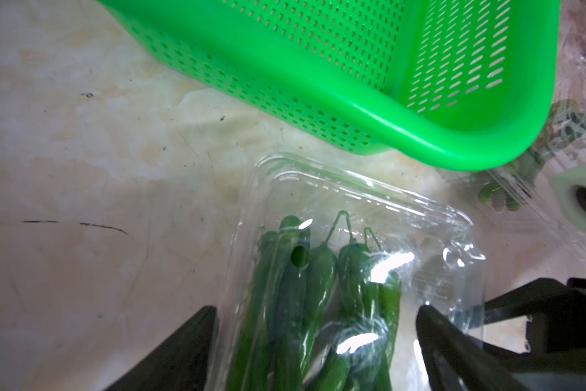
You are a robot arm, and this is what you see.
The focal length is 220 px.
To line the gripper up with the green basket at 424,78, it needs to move 3.4 in right.
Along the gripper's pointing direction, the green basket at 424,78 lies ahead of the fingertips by 5.1 in.
